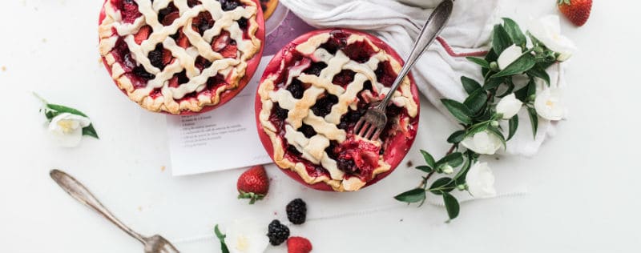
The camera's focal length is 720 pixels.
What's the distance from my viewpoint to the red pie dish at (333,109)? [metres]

0.711 m, roughly.

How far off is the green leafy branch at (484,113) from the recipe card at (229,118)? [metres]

Looks like 0.275 m.

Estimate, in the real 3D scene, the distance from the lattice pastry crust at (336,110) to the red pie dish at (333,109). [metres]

Straight line: 0.003 m.

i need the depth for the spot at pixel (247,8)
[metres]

The camera is 0.723 m from the spot at pixel (247,8).

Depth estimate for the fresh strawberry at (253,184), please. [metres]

About 0.770 m.

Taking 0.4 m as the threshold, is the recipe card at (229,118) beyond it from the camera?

yes

